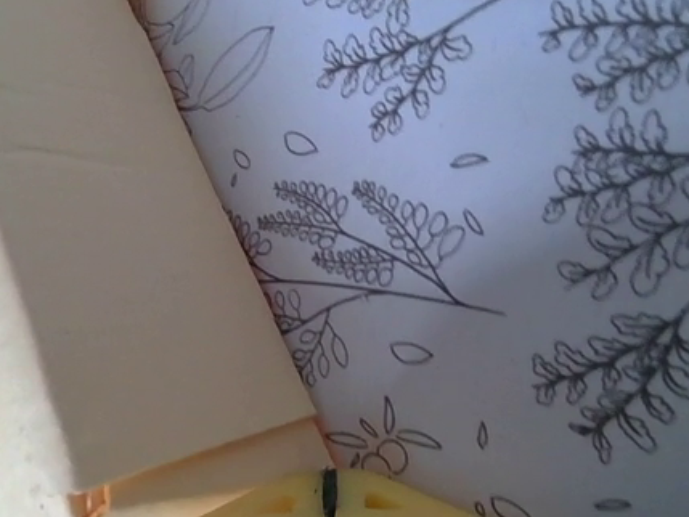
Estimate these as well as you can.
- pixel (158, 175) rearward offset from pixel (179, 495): 0.024 m.
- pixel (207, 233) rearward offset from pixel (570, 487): 0.026 m.
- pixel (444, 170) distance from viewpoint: 0.084 m.
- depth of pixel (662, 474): 0.069 m.
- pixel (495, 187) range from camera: 0.080 m.
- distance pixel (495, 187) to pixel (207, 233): 0.046 m.
